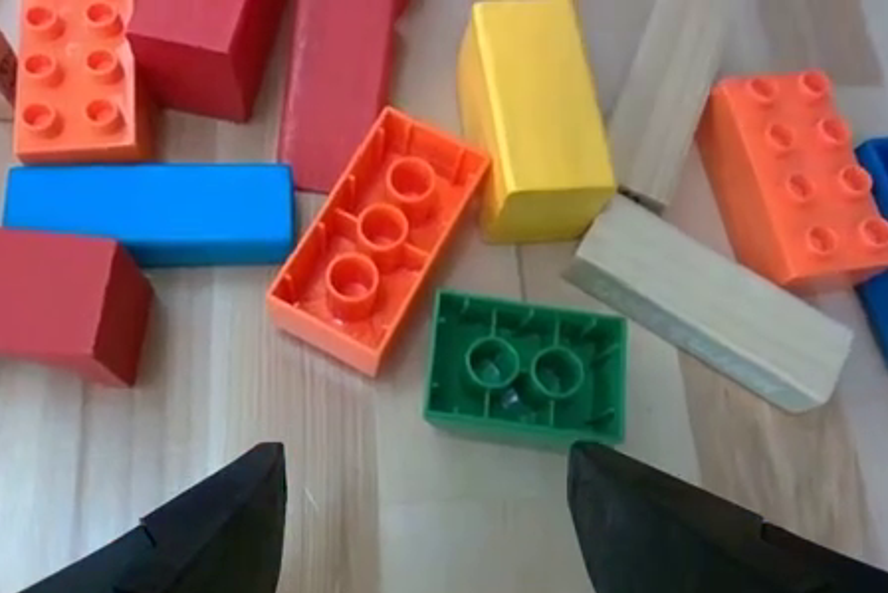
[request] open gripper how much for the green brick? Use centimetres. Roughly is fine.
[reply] 3 cm wide.
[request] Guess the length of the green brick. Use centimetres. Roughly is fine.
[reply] About 5 cm.
